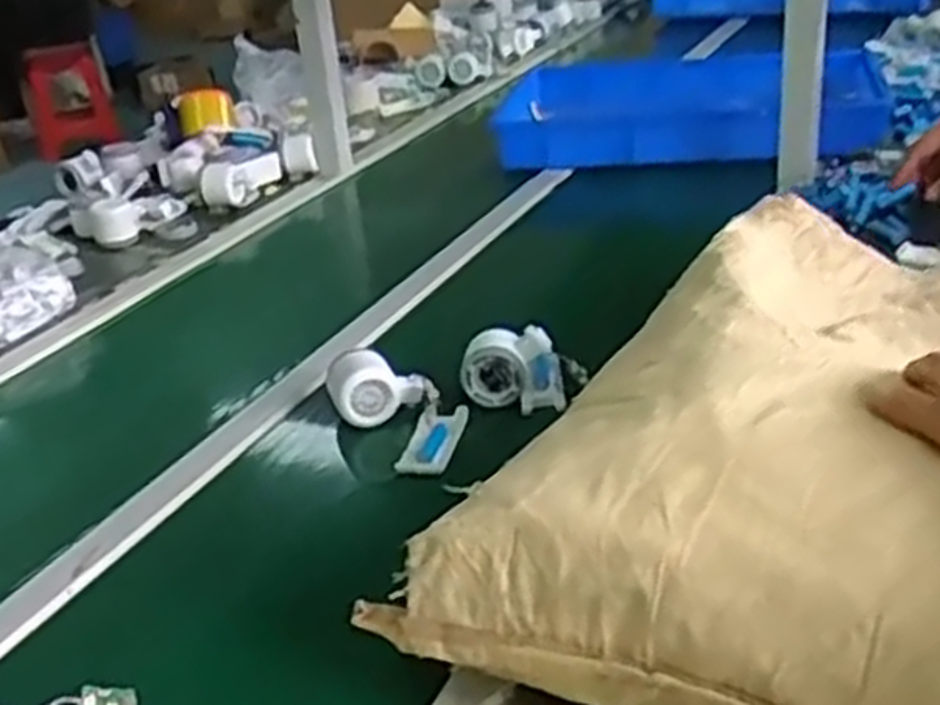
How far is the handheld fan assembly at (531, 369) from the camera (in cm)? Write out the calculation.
Opposite edges: (459, 374), (588, 374)
Real size ~ 11.8 cm
Size in pixels = 588 - 459 = 129 px
Focal length ~ 1110 px
Depth = focal length * real size / size in pixels = 1110 * 11.8 / 129 = 101.5 cm
